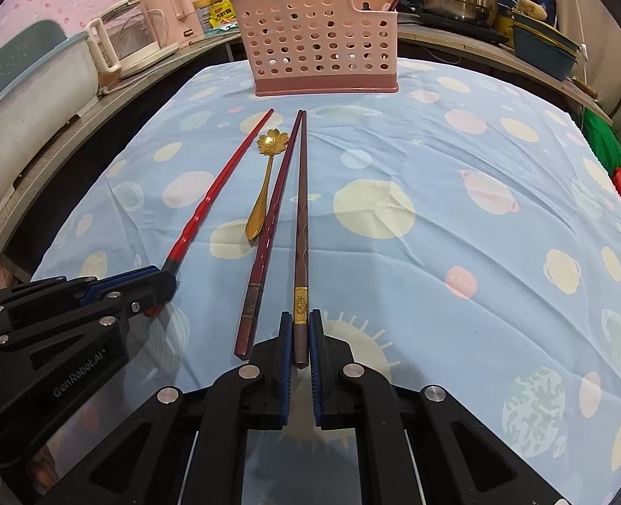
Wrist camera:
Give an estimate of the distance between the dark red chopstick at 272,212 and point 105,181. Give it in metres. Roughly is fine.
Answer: About 0.25 m apart.
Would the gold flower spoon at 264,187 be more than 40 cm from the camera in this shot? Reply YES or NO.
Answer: NO
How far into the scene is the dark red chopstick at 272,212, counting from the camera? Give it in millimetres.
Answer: 170 mm, roughly.
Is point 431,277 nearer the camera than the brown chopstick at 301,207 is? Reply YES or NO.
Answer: YES
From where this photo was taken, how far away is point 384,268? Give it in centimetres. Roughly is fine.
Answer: 14 cm, roughly.
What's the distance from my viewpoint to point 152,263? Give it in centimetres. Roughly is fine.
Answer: About 16 cm from the camera.
